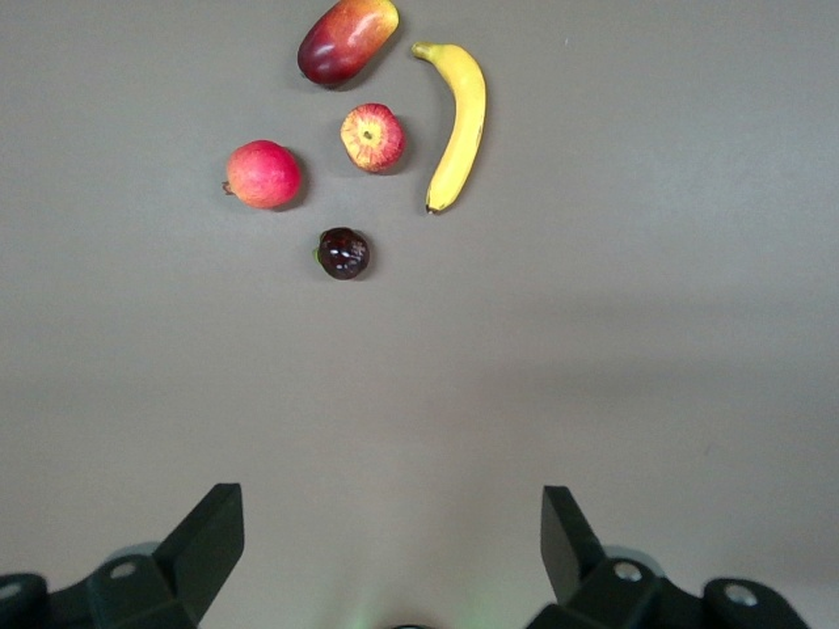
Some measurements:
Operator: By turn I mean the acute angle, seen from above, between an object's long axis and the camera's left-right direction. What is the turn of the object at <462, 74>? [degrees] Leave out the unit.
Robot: 85
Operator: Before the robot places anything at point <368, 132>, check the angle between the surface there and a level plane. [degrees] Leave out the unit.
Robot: 3
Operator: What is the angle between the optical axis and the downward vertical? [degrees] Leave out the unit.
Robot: 9
